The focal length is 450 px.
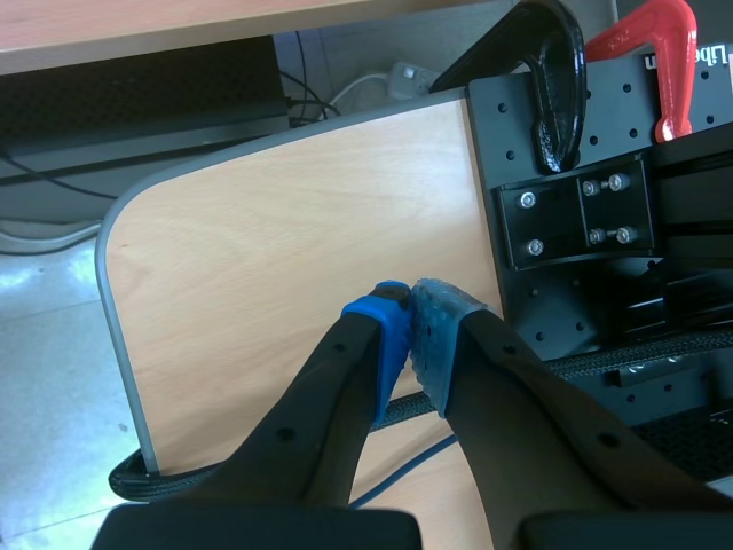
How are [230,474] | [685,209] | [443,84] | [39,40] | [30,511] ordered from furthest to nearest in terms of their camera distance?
1. [30,511]
2. [443,84]
3. [39,40]
4. [685,209]
5. [230,474]

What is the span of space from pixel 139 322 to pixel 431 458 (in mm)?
206

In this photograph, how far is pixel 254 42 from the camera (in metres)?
0.440

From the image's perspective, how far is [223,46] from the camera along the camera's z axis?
43.4cm

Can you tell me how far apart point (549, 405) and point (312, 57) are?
3.503ft

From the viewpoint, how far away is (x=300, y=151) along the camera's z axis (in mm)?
275

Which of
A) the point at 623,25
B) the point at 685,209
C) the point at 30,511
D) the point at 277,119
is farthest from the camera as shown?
the point at 30,511

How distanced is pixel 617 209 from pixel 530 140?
0.071 m

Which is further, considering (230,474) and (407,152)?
(407,152)

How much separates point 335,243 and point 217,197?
0.076 m

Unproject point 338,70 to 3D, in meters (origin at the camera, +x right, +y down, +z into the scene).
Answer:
(-0.071, -0.478, 1.004)

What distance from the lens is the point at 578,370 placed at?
0.850ft

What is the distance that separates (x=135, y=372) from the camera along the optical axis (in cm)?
26.9

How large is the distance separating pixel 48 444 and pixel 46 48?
1.006 meters

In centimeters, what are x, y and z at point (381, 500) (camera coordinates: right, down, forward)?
(0.8, 14.5, 30.0)

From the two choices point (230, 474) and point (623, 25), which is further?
point (623, 25)

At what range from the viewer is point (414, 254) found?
29.0cm

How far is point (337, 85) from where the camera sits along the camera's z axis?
1.007 m

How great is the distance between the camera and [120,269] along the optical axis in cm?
26.4

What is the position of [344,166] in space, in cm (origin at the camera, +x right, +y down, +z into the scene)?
(-1.6, -7.3, 28.0)

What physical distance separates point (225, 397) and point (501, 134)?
240 millimetres

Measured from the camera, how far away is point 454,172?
29.0cm
